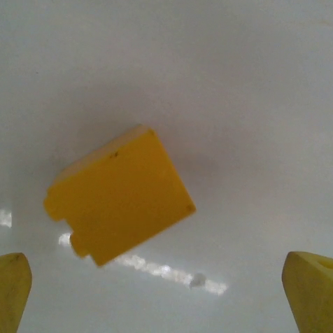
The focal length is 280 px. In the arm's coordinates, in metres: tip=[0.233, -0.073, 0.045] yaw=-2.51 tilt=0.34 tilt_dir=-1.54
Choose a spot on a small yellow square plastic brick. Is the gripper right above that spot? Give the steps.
Small yellow square plastic brick: pixel (119, 196)
Spot straight below the gripper: (142, 231)
Error right in the picture ≈ -0.011 m
Error up in the picture ≈ 0.025 m
Picture right, in the arm's axes = (cos(yaw), sin(yaw)) = (cos(-2.51), sin(-2.51)) = (-0.807, -0.590)
Picture up, in the arm's axes = (-sin(yaw), cos(yaw)) = (0.590, -0.807)
Move = error right × picture right + error up × picture up = -0.011 × (-0.807, -0.590) + 0.025 × (0.590, -0.807) = (0.024, -0.014) m
New position = tip + move = (0.233, -0.073) + (0.024, -0.014) = (0.257, -0.087) m
Length of the move = √(0.024² + (-0.014)²) = 0.028 m
Lined up (within 0.02 m)? 0.028 ≥ 0.02, so no
